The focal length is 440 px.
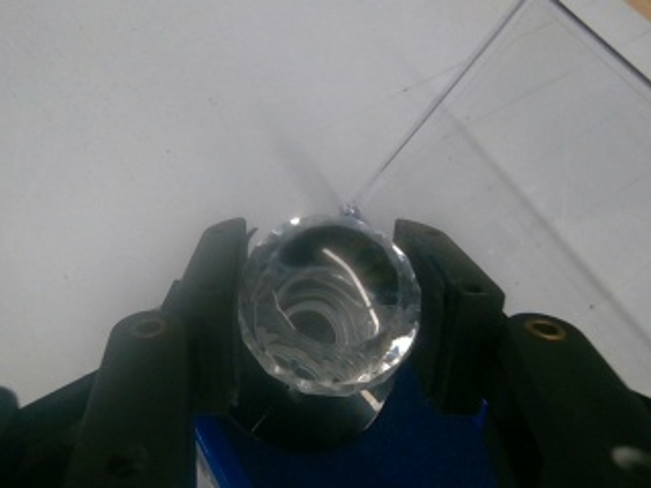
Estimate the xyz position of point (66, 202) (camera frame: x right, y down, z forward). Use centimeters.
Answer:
(-10.0, -1.6, 16.1)

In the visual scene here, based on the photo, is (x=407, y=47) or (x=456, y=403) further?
(x=407, y=47)

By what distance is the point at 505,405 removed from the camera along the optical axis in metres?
0.072

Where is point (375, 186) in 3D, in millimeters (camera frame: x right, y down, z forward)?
(20, -24, 187)

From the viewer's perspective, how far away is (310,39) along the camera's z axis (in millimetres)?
214

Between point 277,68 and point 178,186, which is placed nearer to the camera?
point 178,186

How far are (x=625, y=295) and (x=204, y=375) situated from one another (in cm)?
17.6

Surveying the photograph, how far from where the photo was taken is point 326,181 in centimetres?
18.4

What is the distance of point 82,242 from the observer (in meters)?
0.156

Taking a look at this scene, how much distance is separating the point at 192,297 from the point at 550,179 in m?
0.180

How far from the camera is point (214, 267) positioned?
0.084 meters

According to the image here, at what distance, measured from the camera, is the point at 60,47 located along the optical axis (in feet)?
0.620

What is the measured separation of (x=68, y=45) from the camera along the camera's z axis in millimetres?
190

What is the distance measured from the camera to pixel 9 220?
0.507ft

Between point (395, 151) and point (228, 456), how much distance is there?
13.6 cm

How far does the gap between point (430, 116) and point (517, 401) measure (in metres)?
0.162

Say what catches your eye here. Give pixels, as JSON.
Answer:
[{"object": "clear faceted knob", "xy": [328, 306]}]
